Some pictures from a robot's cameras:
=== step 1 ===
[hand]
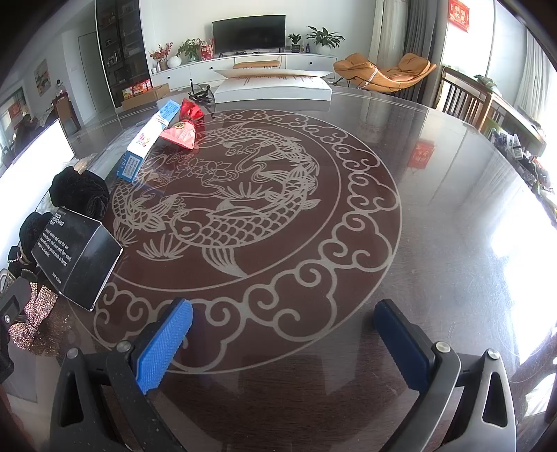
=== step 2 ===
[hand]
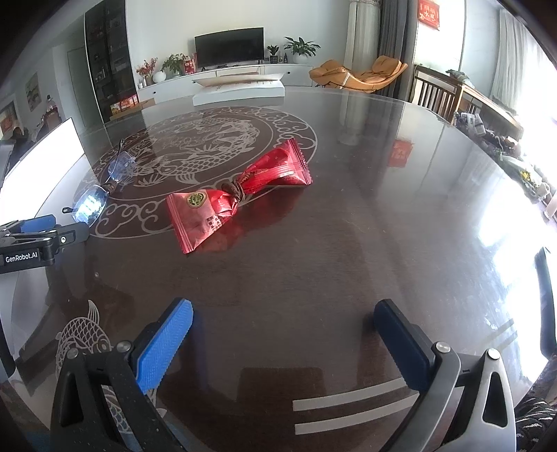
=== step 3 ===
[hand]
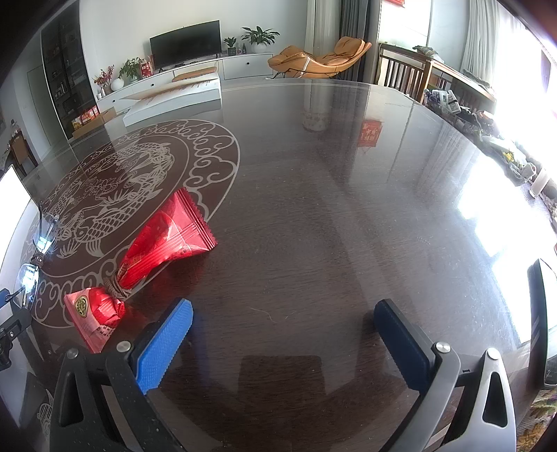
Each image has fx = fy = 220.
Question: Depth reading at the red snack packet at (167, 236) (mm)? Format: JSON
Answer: {"estimate_mm": 113}

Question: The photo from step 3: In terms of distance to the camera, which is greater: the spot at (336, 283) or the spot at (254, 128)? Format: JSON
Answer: {"estimate": "spot at (254, 128)"}

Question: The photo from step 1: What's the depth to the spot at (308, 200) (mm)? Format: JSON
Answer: {"estimate_mm": 170}

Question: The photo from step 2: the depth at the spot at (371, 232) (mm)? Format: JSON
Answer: {"estimate_mm": 154}

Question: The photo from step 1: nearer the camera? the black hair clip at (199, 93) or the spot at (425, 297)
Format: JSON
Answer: {"estimate": "spot at (425, 297)"}

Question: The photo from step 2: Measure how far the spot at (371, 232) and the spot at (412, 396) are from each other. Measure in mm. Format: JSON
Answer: {"estimate_mm": 121}

